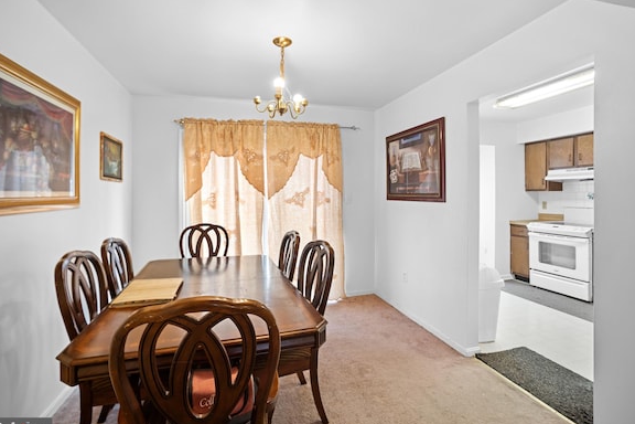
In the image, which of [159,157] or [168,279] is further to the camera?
[159,157]

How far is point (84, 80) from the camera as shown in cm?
263

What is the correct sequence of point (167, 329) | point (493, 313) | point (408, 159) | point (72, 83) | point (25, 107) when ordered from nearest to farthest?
point (167, 329) < point (25, 107) < point (72, 83) < point (493, 313) < point (408, 159)

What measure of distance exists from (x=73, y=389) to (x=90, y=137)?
6.10 feet

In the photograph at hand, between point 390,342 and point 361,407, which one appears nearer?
point 361,407

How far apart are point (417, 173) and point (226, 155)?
2.16m

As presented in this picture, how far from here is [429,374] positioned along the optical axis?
253 cm

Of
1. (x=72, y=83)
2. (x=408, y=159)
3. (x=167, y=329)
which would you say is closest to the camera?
(x=167, y=329)

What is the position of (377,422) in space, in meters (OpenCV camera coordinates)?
(0.36, 1.24, 2.01)

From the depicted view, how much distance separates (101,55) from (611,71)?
3459 mm

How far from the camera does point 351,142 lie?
14.6 ft

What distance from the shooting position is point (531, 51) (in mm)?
2136

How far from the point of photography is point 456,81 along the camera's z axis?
287 cm

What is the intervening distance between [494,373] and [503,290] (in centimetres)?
253

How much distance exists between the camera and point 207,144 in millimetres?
3884

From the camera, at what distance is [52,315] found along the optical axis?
2198mm

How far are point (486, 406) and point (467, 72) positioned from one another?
247 cm

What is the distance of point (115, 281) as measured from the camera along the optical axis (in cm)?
222

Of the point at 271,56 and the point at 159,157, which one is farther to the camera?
the point at 159,157

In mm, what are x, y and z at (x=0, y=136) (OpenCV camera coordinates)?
(-1528, -366, 1678)

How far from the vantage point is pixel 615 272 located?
169cm

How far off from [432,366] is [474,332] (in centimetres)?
49

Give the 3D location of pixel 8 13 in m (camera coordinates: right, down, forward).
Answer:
(-1.56, -1.00, 1.75)
